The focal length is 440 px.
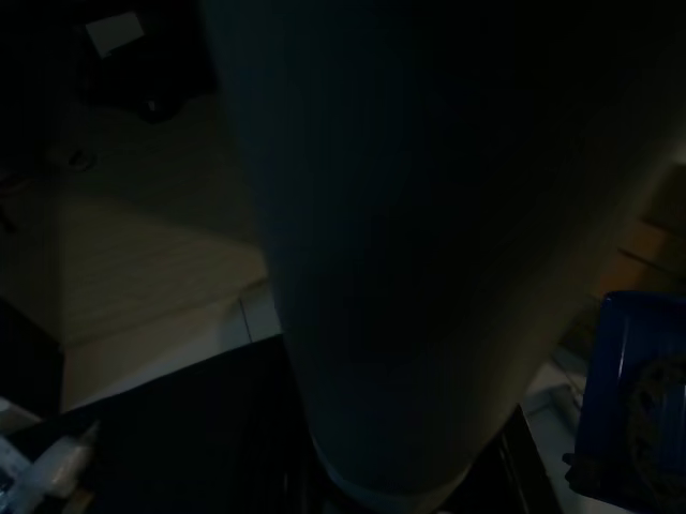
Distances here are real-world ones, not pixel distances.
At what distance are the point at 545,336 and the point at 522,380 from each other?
1.1 cm

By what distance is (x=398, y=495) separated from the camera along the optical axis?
6.8 centimetres

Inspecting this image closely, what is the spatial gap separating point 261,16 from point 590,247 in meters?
0.04

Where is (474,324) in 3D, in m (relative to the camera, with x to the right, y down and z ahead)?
(0.016, 0.008, 0.052)

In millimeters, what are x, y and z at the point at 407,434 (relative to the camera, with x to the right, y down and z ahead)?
(11, 27, 65)

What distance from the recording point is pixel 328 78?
43 millimetres

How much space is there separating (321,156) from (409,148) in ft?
0.03

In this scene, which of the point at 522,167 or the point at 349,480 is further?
the point at 349,480

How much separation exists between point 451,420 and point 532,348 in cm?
1.6

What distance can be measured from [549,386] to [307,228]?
3.072ft

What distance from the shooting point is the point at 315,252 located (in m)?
0.05

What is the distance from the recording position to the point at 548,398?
2.727 feet

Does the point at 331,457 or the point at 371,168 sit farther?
the point at 331,457

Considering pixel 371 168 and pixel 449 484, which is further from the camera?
pixel 449 484

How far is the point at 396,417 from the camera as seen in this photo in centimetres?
6.3

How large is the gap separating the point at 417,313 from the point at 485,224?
0.01m

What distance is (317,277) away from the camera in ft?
0.18

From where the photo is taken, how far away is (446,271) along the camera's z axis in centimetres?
4.9

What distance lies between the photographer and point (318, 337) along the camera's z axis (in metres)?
0.06

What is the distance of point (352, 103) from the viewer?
4.3cm

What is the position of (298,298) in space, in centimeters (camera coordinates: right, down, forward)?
(-0.5, 0.6, 6.0)
